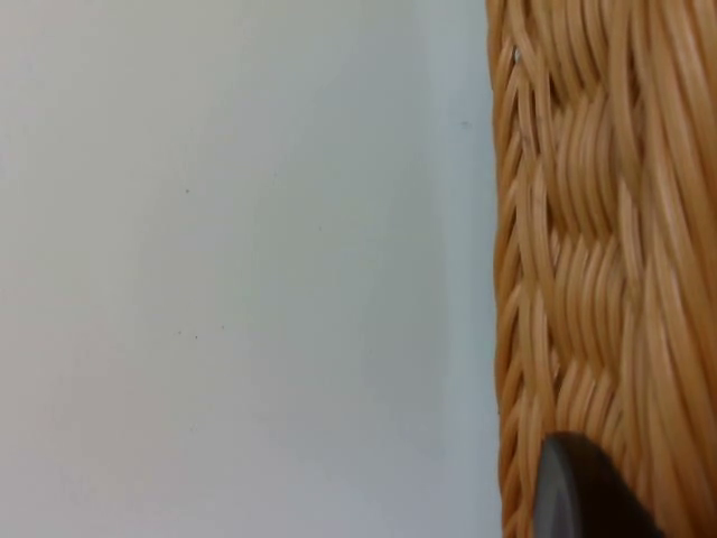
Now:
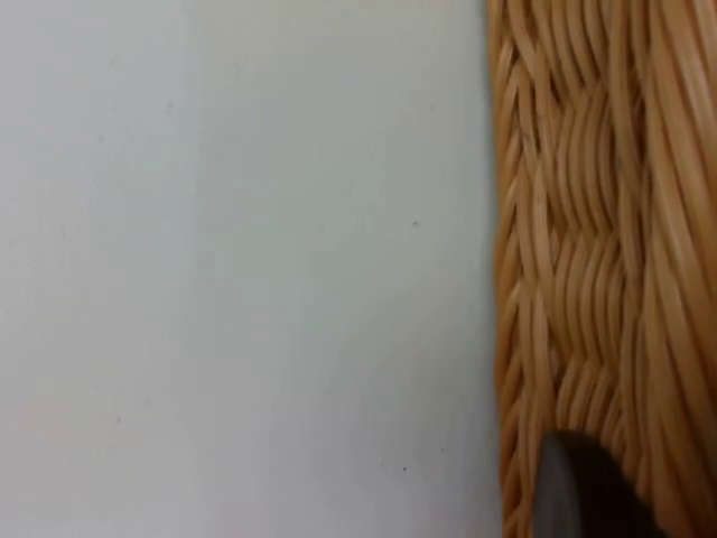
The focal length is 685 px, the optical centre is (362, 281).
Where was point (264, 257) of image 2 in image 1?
[83, 205]
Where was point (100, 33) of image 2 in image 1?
out of view
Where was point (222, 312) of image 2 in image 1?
[57, 236]
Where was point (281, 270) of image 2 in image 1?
[95, 213]
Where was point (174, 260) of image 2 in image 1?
[25, 207]
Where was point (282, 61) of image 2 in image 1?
[88, 97]
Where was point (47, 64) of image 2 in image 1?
out of view
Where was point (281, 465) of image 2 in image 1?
[104, 327]
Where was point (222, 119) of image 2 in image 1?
[51, 130]
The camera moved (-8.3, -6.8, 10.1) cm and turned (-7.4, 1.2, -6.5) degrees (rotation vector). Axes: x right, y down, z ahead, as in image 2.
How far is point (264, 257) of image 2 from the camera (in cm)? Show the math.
Same point in image 1: (83, 205)
Lens distortion: small
Without the rotation = (83, 205) rotated by (7.4, -1.2, 6.5) degrees = (74, 79)
Shift in x = 74 - 264 = -190 px
Pixels from centre = 74 - 362 = -288 px
Depth = (focal length * move right - pixels from centre * move ahead) / shift = (685 * (-8.3) - (-288) * 10.1) / (-190) = (-5685.5 - (-2908.8)) / (-190) = -2776.7 / (-190) = 14.6 cm
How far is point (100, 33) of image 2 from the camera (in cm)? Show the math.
Same point in image 1: out of view, so can't triangulate
Depth ≈ 13.0 cm
